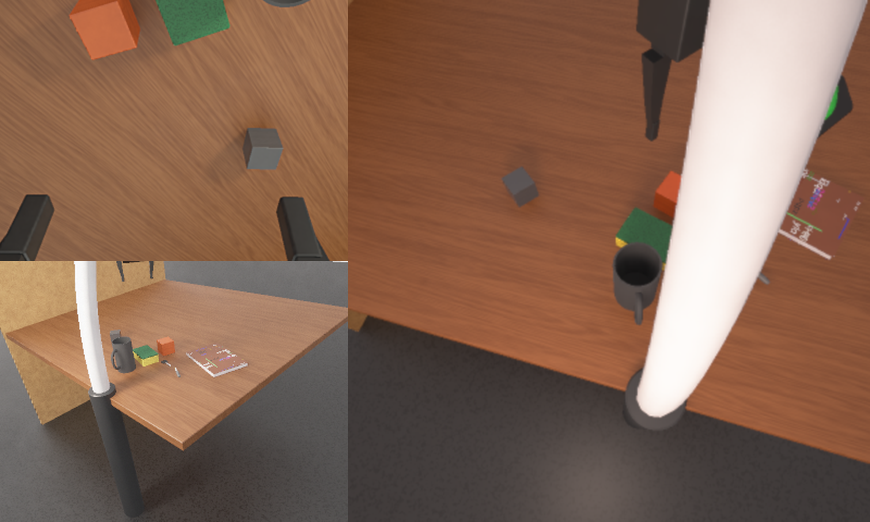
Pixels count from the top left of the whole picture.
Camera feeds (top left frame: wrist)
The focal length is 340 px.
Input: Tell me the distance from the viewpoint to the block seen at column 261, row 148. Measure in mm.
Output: 465 mm
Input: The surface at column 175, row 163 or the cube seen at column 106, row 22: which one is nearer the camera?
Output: The cube seen at column 106, row 22
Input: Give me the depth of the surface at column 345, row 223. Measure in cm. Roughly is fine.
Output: 66 cm
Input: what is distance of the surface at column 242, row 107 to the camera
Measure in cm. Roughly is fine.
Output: 47 cm
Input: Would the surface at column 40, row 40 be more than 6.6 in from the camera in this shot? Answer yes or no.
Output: Yes
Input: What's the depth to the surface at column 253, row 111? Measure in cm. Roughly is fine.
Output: 48 cm
